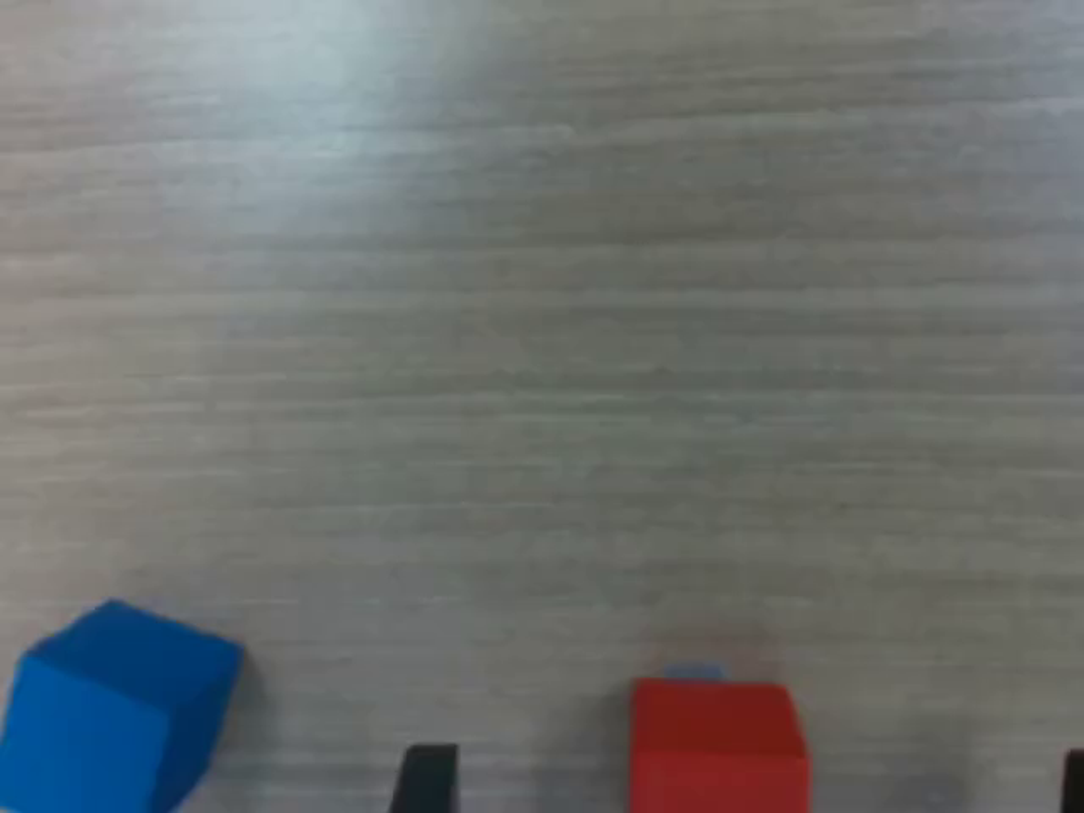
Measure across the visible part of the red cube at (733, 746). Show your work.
Real size ≈ 2.5 cm
Edges: (632, 746), (805, 746)
Size in pixels = 805 − 632 = 173 px
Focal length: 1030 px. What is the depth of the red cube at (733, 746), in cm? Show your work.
Depth = focal length × real size / size in pixels = 1030 × 2.5 / 173 = 14.9 cm
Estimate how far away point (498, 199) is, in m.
0.16
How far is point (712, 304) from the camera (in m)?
0.16
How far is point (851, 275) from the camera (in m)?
0.16
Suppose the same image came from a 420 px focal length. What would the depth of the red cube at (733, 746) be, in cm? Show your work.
Depth = focal length × real size / size in pixels = 420 × 2.5 / 173 = 6.1 cm
